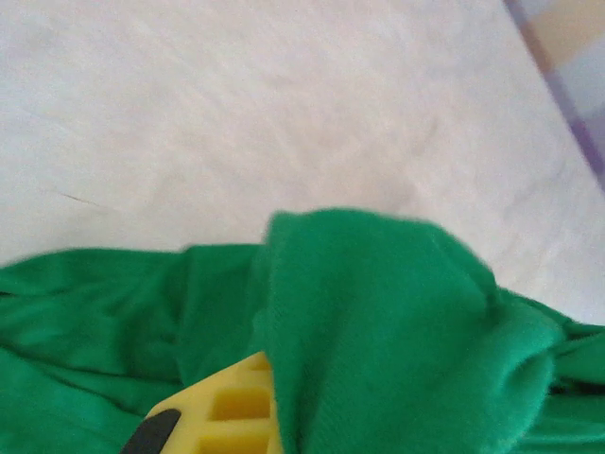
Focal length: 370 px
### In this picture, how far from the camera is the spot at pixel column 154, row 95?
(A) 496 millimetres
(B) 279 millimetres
B

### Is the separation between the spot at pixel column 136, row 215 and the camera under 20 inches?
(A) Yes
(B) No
A

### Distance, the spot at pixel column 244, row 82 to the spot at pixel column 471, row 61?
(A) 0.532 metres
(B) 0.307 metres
B

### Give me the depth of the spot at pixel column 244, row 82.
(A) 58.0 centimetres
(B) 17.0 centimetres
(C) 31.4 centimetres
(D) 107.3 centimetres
C

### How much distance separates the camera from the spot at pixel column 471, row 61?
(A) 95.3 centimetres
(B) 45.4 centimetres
B

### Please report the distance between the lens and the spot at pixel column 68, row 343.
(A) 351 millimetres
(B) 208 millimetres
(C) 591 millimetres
B

